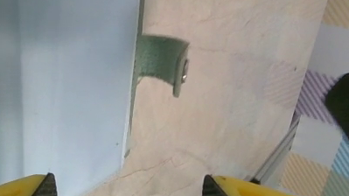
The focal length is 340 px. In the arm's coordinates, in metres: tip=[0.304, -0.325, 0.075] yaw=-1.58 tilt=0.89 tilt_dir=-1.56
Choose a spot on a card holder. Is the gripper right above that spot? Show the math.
Card holder: at (62, 53)
Going straight down, the gripper lands at: (26, 130)
Error right in the image ~ 0.019 m
Error up in the image ~ 0.023 m
Image right, in the arm's axes = (cos(yaw), sin(yaw)) = (cos(-1.58), sin(-1.58)) = (-0.009, -1.000)
Image up, in the arm's axes = (-sin(yaw), cos(yaw)) = (1.000, -0.009)
Move = error right * image right + error up * image up = 0.019 * (-0.009, -1.000) + 0.023 * (1.000, -0.009) = (0.023, -0.019) m
Goal = tip + move = (0.304, -0.325) + (0.023, -0.019) = (0.327, -0.344) m
Distance to move = sqrt(0.023**2 + (-0.019)**2) = 0.030 m
Lined up (within 0.02 m)? 0.030 >= 0.02, so no
